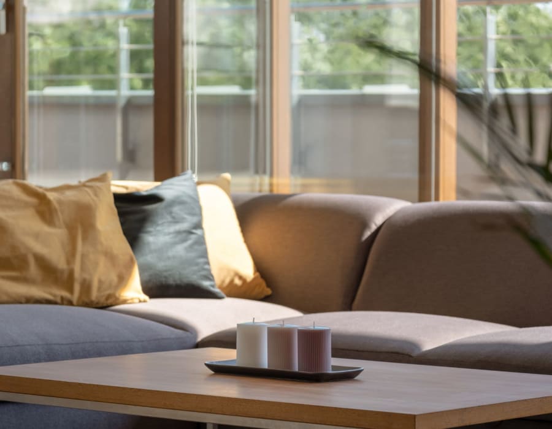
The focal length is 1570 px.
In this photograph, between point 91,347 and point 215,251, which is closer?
point 91,347

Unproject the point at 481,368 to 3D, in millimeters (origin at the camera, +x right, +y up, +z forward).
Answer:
(508, -380, 3890)

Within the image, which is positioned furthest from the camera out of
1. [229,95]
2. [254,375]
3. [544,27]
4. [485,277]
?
[229,95]

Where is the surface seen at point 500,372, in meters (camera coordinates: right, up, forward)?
(0.47, -0.33, 3.30)

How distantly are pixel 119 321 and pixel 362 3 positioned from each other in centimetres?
261

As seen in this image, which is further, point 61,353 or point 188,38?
point 188,38

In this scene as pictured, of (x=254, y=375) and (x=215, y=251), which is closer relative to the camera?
(x=254, y=375)

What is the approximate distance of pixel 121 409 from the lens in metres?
2.91

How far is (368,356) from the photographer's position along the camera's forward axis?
4.13 meters

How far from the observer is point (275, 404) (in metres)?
2.62

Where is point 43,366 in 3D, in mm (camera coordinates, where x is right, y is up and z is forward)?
(-495, -325, 3356)

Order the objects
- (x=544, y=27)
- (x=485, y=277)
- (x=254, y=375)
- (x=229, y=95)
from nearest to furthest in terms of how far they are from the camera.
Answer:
(x=254, y=375)
(x=485, y=277)
(x=544, y=27)
(x=229, y=95)

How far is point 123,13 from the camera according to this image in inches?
315

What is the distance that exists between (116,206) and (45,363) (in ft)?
7.19

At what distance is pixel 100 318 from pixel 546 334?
4.19 ft

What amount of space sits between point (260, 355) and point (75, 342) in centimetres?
104

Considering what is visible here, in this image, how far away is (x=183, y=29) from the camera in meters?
7.69

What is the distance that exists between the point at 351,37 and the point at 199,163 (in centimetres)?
122

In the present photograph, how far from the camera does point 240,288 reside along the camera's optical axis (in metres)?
5.67

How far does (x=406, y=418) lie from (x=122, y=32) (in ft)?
19.1

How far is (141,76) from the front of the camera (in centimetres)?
790

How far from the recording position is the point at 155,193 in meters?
5.69

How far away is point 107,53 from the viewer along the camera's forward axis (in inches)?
317
